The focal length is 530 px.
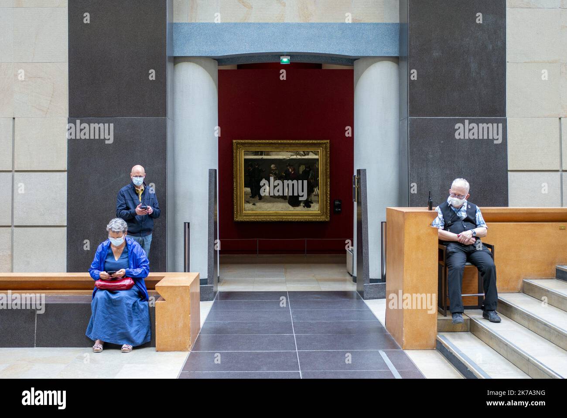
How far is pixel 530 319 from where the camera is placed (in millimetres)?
5102

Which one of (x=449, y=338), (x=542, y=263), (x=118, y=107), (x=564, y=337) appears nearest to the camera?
(x=564, y=337)

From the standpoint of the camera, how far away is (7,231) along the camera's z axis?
8.12 m

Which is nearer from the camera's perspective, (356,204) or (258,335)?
(258,335)

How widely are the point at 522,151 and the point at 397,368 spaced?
493 cm

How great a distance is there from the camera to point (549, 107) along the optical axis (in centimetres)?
822

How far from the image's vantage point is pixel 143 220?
24.0 feet

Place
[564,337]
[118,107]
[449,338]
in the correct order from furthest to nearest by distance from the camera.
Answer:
[118,107]
[449,338]
[564,337]

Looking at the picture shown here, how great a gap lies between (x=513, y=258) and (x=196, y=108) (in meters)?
5.08

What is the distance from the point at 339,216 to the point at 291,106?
8.95 feet

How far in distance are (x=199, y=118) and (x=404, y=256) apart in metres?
4.38

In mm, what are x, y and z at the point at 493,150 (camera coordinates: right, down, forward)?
(3233, -896, 8172)

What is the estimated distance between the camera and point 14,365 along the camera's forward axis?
492 cm

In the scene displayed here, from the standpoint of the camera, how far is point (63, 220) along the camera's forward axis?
26.6 feet

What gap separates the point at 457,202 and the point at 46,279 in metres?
4.56

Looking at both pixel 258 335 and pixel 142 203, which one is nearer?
pixel 258 335

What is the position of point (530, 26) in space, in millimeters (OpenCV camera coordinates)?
(3812, -2814, 8203)

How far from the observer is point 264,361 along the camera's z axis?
5023 mm

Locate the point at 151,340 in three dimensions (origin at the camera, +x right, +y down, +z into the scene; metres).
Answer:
(-1.37, 1.37, 5.52)

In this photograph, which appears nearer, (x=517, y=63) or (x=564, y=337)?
(x=564, y=337)

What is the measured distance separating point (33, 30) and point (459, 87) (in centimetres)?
654

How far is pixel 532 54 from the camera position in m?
8.20

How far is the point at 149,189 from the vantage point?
26.2 ft
